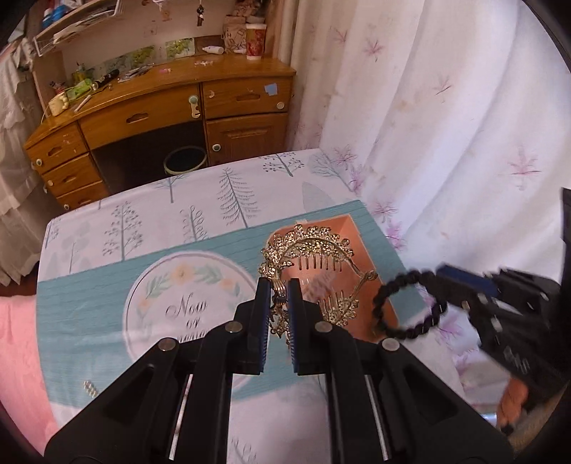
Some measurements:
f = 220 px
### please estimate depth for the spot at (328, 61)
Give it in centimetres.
About 53.6 centimetres.

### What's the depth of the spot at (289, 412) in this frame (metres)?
About 0.193 metres.

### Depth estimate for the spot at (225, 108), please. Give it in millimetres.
About 719 millimetres.

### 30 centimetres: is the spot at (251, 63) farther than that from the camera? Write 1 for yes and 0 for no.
1

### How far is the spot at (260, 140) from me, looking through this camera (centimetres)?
About 90.0 centimetres.

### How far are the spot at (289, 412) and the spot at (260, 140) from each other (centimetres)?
About 92.8 centimetres.

